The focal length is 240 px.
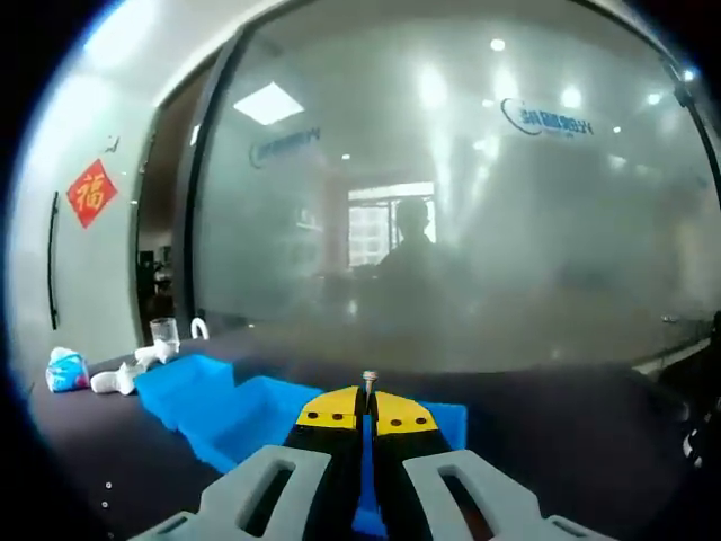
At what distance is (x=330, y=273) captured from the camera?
1.626 feet

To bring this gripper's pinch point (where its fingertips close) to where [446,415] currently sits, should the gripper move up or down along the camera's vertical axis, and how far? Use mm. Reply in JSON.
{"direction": "down", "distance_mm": 96}

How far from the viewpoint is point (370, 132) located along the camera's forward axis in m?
0.44

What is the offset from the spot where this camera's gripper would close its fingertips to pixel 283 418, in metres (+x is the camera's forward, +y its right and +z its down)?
(0.151, -0.139, 0.143)

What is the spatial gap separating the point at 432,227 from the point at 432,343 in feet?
0.73

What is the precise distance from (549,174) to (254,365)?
0.73 meters

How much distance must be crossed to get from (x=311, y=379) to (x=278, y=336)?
0.640ft

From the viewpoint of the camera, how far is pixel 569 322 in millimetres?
355

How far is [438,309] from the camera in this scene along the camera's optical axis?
436 mm

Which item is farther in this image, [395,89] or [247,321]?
[247,321]

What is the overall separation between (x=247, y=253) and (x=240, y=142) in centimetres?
35.3

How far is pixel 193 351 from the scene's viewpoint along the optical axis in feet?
1.56

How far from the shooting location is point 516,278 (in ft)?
1.27

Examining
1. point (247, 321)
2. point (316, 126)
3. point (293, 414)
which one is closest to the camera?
point (293, 414)

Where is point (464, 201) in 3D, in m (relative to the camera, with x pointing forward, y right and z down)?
(0.404, 0.168, -0.143)

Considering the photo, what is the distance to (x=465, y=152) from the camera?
0.39 meters

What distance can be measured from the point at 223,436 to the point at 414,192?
499 millimetres

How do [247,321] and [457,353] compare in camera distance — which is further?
[247,321]

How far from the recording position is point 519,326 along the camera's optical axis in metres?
0.39

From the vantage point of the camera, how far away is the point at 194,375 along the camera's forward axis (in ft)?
1.06

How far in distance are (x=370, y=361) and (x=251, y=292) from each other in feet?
1.16

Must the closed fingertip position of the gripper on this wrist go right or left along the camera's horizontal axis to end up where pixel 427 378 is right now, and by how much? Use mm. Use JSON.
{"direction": "right", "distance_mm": 89}

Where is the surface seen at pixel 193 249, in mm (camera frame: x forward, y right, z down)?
(639, -612, -98)

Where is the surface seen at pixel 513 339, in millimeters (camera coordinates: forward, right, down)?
(395, 269, 119)

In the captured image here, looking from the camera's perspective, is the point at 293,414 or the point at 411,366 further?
the point at 411,366

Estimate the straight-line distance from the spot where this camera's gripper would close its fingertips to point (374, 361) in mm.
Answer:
377

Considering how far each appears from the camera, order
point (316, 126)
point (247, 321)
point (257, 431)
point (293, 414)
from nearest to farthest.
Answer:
point (257, 431) → point (293, 414) → point (316, 126) → point (247, 321)
